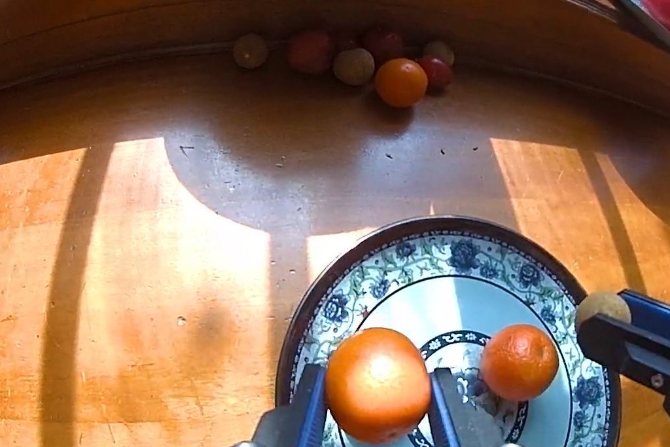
Q1. Were the photo printed and hung upside down on a wall, which of the red fruit at 311,50 or the smooth orange at 377,383 would be seen nearer the ceiling?
A1. the smooth orange

Q2. Say someone nudges the patterned plate at 442,280 straight away from the middle of the picture. Would it slide left or right?
A2. right

Q3. If a photographer sorted just the red fruit at 311,50 and the smooth orange at 377,383 into near and far layers, would the smooth orange at 377,383 go in the foreground or the background?
A3. the foreground

